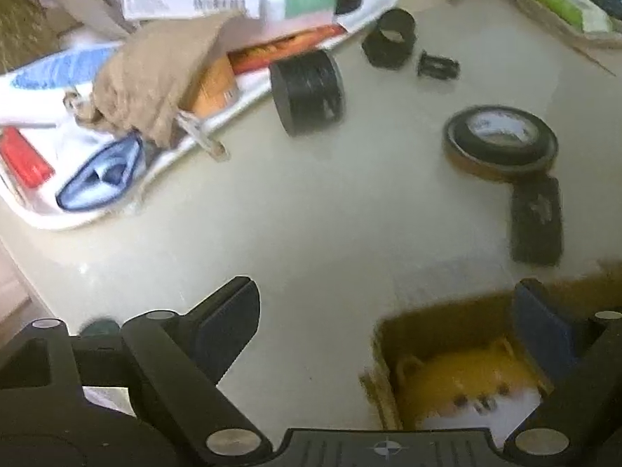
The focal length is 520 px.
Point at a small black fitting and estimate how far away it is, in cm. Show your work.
Pixel: (388, 41)
Opposite edges: (373, 26), (412, 55)
Size in the image = sqrt((412 - 373)**2 + (55 - 26)**2) = 49 px
Real size ~ 4.2 cm
Depth = focal length * real size / size in the image = 520 * 4.2 / 49 = 44.6 cm
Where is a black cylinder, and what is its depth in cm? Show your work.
Pixel: (308, 92)
Opposite edges: (298, 55), (318, 132)
Size in the image = sqrt((318 - 298)**2 + (132 - 55)**2) = 80 px
Real size ~ 5.8 cm
Depth = focal length * real size / size in the image = 520 * 5.8 / 80 = 37.7 cm
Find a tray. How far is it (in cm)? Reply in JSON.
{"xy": [62, 215], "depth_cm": 29.1}
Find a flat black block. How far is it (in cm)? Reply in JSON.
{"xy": [536, 218], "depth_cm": 33.3}
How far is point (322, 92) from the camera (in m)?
0.361
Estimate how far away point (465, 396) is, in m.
0.212
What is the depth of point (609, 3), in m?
0.535
